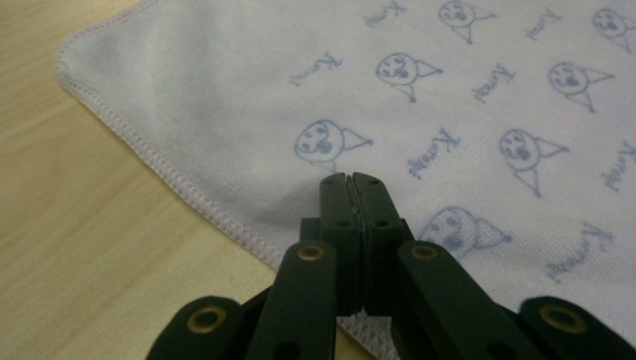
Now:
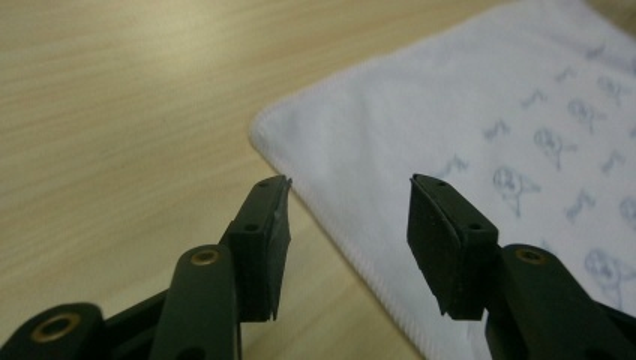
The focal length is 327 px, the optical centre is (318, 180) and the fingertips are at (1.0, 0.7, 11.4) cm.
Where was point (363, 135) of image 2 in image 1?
[204, 48]
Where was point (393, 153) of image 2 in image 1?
[243, 62]
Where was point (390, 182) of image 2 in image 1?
[235, 94]
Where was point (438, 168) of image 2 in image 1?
[302, 69]
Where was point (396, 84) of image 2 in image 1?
out of view
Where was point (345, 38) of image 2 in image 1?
out of view
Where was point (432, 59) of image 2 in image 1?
out of view
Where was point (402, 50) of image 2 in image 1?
out of view
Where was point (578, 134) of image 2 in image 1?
[498, 1]
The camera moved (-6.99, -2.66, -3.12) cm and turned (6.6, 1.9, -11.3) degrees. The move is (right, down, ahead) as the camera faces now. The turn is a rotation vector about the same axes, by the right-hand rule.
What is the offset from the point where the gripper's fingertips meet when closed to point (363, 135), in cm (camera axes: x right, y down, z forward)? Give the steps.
Match in image 1: (204, 48)
Lens distortion: small
Without the rotation = (204, 48) rotated by (-6.6, -1.9, 11.3) degrees = (221, 69)
Shift in x = 221 - 363 = -142 px
Pixels from centre = 221 - 318 = -97 px
Depth = (focal length * move right - pixels from centre * move ahead) / shift = (327 * (-6.99) - (-97) * (-3.12)) / (-142) = (-2285.73 - 302.64) / (-142) = -2588.37 / (-142) = 18.2 cm
Right of the camera = (x - centre x) * depth / focal length = (363 - 318) * 18.2 / 327 = 2.5 cm
Down from the camera = (y - centre y) * depth / focal length = (135 - 180) * 18.2 / 327 = -2.5 cm
Offset = (right, down, depth) - fingertips = (2.5, -2.5, 18.2) - (1.0, 0.7, 11.4) = (1.5, -3.2, 6.8) cm
Between the fingers? no
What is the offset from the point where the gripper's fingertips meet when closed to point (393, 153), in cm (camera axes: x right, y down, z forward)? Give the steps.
Match in image 1: (243, 62)
Lens distortion: small
Without the rotation = (243, 62) rotated by (-6.6, -1.9, 11.3) degrees = (255, 89)
Shift in x = 255 - 393 = -138 px
Pixels from centre = 255 - 318 = -63 px
Depth = (focal length * move right - pixels from centre * move ahead) / shift = (327 * (-6.99) - (-63) * (-3.12)) / (-138) = (-2285.73 - 196.56) / (-138) = -2482.29 / (-138) = 18.0 cm
Right of the camera = (x - centre x) * depth / focal length = (393 - 318) * 18.0 / 327 = 4.1 cm
Down from the camera = (y - centre y) * depth / focal length = (153 - 180) * 18.0 / 327 = -1.5 cm
Offset = (right, down, depth) - fingertips = (4.1, -1.5, 18.0) - (1.0, 0.7, 11.4) = (3.1, -2.2, 6.6) cm
Between the fingers? no
